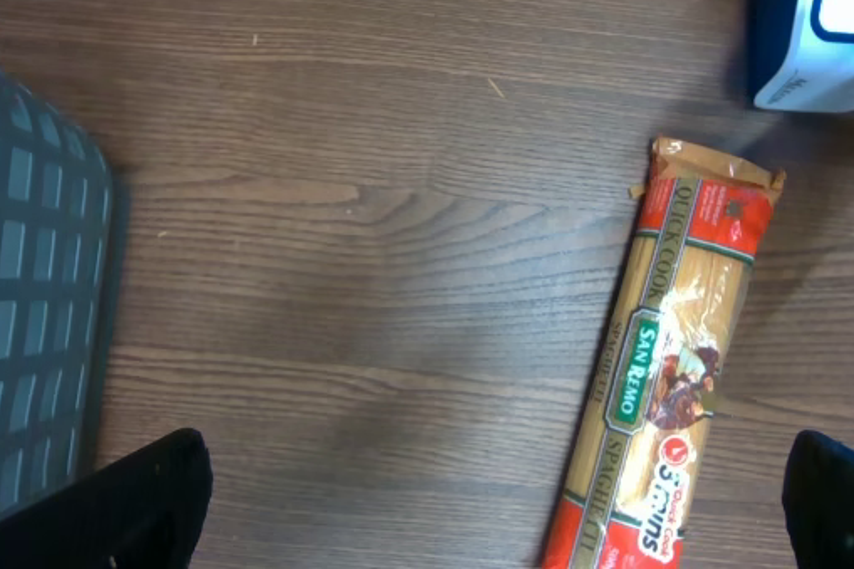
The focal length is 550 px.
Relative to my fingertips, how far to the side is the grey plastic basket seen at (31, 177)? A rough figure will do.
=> Around 227 millimetres left.
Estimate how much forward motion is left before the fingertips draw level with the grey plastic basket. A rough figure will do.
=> 187 millimetres from the fingertips.
